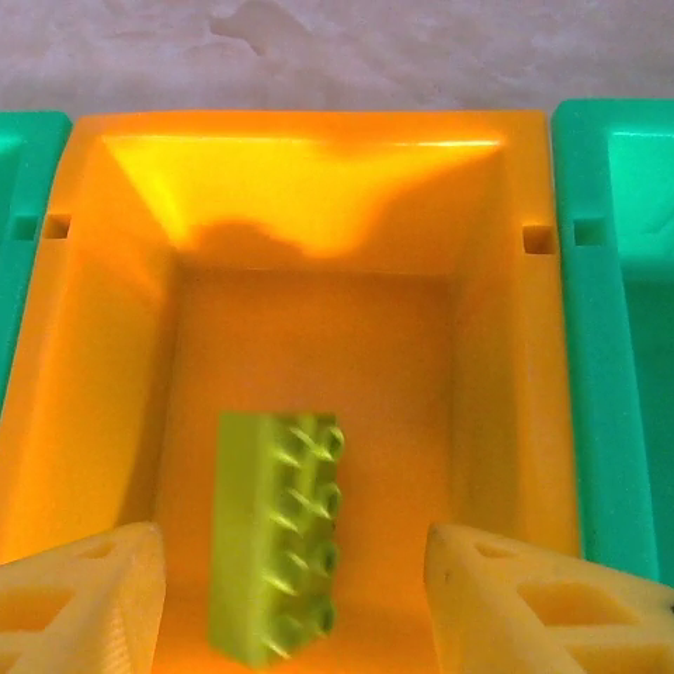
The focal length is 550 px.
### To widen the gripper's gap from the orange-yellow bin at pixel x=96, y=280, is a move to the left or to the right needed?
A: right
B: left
A

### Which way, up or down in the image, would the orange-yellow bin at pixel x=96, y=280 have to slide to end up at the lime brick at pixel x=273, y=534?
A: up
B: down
B

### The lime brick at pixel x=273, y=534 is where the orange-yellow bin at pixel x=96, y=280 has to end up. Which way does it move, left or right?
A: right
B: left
A

